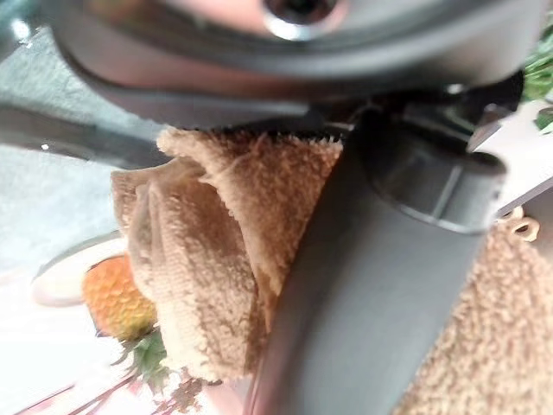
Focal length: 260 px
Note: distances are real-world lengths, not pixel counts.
* **straight-line distance the spot at (470, 298) to the spot at (414, 395):** 1.3 inches.
* **depth to the spot at (470, 298):** 3.1 inches.
* **direct distance the spot at (323, 121)–the spot at (311, 201):** 0.9 inches.
* **the spot at (278, 159) camera depth:** 3.2 inches.
* **true distance the spot at (180, 334) to the spot at (417, 75):** 3.7 inches.
* **the spot at (180, 334) depth from viewpoint:** 3.3 inches.
